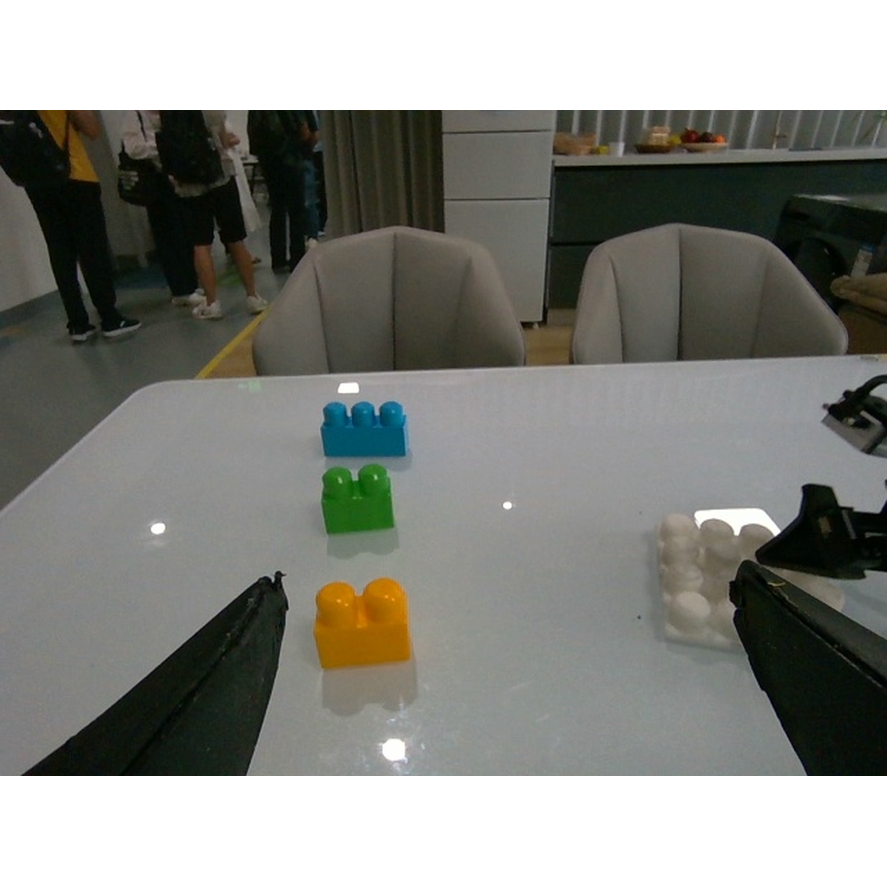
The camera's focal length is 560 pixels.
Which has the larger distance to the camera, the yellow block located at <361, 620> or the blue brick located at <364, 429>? The blue brick.
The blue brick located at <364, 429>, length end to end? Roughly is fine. 98 millimeters.
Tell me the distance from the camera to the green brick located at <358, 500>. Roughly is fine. 503 millimeters.
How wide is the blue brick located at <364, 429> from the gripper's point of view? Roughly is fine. 64 millimeters.
